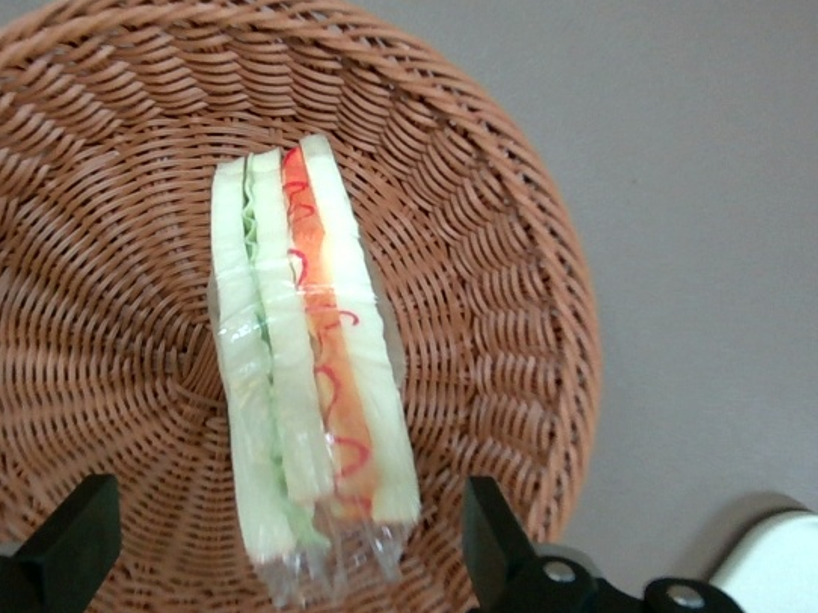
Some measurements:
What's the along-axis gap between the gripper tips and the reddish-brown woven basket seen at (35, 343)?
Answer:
about 9.9 centimeters
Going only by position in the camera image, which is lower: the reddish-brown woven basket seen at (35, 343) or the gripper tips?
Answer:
the gripper tips
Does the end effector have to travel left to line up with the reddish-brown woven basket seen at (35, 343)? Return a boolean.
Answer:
true
